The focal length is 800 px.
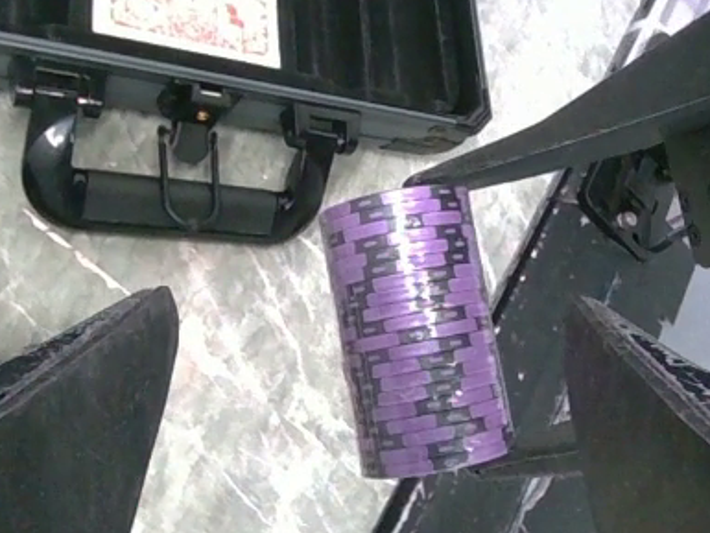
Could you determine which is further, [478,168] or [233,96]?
[233,96]

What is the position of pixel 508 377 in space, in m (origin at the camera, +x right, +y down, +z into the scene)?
(0.088, 0.063, 0.456)

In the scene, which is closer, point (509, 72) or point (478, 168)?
point (478, 168)

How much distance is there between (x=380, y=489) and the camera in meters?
0.400

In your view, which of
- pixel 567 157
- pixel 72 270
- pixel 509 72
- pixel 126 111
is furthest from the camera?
pixel 509 72

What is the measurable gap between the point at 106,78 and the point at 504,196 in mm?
255

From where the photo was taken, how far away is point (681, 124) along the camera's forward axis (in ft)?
0.580

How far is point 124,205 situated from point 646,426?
0.286 meters

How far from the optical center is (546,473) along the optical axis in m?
0.194

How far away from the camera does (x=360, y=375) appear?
0.195 metres

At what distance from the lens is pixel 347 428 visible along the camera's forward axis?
39.9cm

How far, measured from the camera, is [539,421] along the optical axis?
0.458 meters

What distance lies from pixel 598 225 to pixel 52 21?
13.87 inches

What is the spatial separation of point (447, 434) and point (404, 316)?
0.029 m

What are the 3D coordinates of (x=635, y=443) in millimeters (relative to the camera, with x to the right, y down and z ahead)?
(36, 23, 102)

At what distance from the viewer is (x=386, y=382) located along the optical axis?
0.190m

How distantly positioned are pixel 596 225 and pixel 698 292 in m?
0.106

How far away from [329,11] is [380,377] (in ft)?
0.971

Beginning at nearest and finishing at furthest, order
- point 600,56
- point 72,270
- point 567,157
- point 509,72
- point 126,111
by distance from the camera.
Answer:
point 567,157
point 72,270
point 126,111
point 509,72
point 600,56

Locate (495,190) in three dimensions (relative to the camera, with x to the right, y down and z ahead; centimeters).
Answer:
(8.7, -4.7, 48.6)

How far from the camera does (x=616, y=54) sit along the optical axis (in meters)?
0.587

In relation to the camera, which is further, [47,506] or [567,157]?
[567,157]

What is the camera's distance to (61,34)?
32.2cm
